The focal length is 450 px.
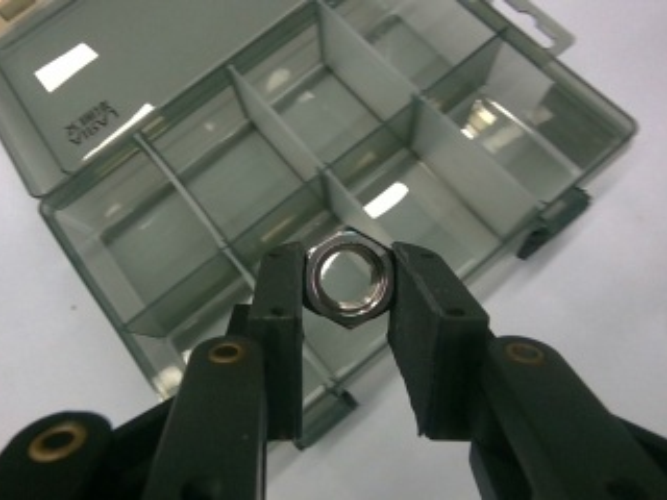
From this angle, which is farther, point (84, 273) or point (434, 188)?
point (434, 188)

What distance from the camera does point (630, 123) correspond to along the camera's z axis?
0.552 feet

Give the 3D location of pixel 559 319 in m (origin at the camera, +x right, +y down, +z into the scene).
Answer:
(0.095, 0.029, 0.194)

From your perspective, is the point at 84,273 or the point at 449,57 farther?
the point at 449,57

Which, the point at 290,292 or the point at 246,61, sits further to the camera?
the point at 246,61

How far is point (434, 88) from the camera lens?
181 mm

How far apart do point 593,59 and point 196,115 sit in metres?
0.196

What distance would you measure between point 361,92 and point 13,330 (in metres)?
0.199

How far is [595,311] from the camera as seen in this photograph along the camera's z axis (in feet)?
0.638

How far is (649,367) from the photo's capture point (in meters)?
0.188

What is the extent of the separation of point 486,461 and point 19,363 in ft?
0.697

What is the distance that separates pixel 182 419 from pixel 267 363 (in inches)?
0.85

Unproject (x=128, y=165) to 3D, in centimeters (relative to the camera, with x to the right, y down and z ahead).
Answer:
(-8.8, -3.6, 18.8)

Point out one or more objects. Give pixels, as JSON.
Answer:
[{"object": "hex nut", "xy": [344, 278]}]

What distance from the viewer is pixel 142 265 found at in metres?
0.206

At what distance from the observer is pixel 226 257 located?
0.170 m

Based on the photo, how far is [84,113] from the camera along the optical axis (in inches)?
8.34

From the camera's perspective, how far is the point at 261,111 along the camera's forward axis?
192 mm
